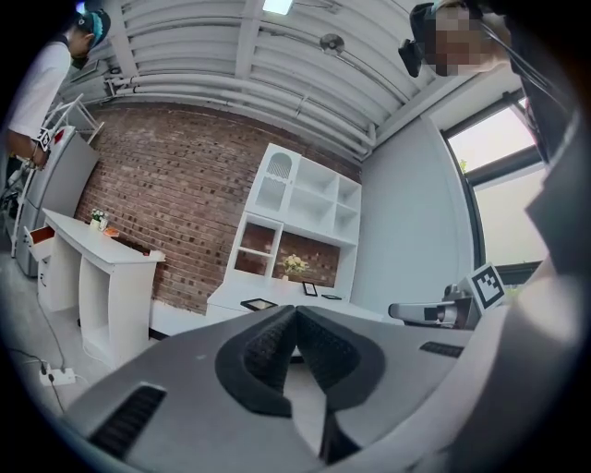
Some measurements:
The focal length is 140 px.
Find out if point 312,188 is farther than 1.1 meters from the camera
yep
Would you say point 199,233 is behind point 341,188, depth-wise, from the camera's view?
nope
Say the depth of point 397,151. Measure in m. Number only.
1.30
If I drew a straight line from point 175,152 to point 316,181, how long would it be? Measure in m. Number only.
1.48
Could you estimate how far point 255,127 is from the camera? Measure in m. Number only.
1.37
What is the Euclidean distance between point 397,151 and point 255,127? Measure in m. Number only.
1.72
How far does point 316,181 lie from the point of view of this shot? Measure in m. Number only.
1.37
If I drew a straight line from point 199,233 to point 341,188, how long would it be? Measure in m. Number only.
1.43
